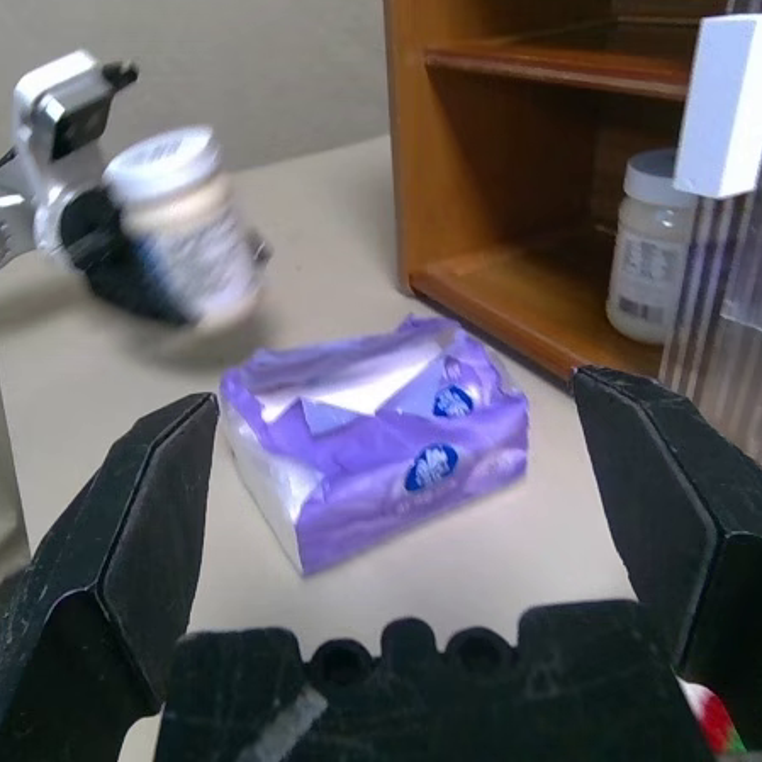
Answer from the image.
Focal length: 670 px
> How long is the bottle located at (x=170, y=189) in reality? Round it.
approx. 11 centimeters
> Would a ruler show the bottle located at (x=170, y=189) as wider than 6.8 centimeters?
no
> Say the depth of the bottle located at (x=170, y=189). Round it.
approx. 32 centimeters
